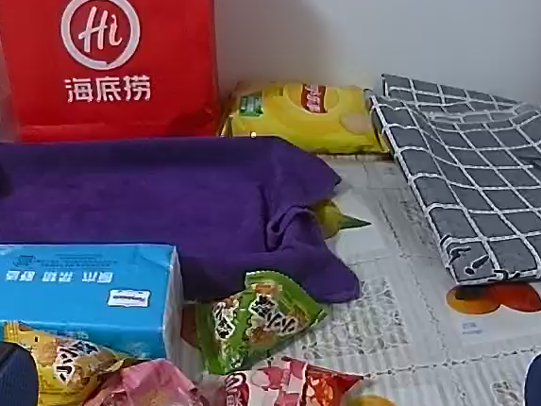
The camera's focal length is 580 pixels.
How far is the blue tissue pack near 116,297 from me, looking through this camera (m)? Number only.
0.355
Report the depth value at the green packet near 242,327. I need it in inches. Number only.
14.5
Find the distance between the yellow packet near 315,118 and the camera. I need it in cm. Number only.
63.9
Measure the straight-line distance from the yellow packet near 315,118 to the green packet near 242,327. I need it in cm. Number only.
32.2
